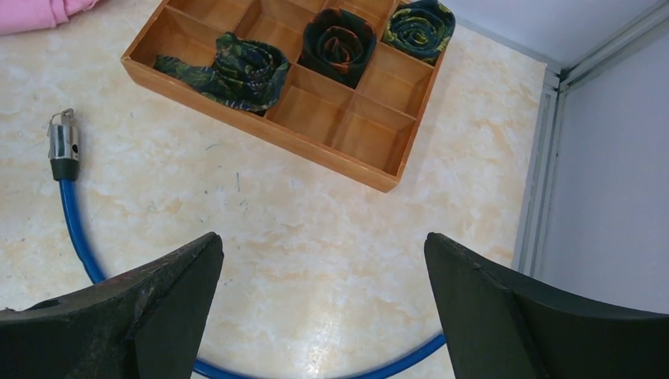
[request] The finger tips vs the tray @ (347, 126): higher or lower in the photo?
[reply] lower
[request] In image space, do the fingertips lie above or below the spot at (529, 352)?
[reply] above
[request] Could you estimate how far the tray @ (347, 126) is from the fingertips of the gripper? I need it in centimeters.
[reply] 32.4 cm
